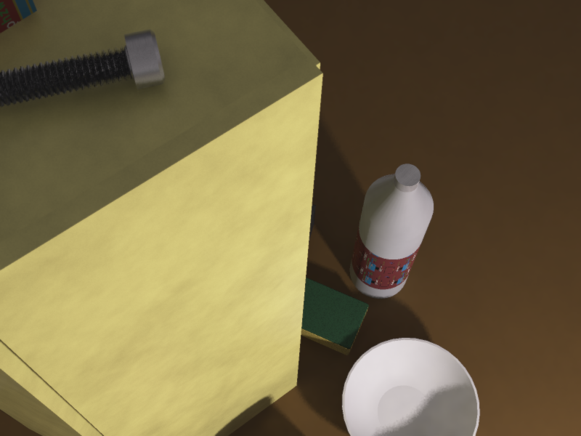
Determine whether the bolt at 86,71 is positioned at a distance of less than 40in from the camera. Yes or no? yes
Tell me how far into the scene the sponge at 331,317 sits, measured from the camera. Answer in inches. 45.7
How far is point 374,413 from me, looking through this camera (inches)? 44.7
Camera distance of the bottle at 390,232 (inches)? 39.5
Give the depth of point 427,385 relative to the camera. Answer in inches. 45.4
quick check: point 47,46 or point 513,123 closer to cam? point 47,46
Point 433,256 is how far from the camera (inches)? 49.0
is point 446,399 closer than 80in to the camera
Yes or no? yes
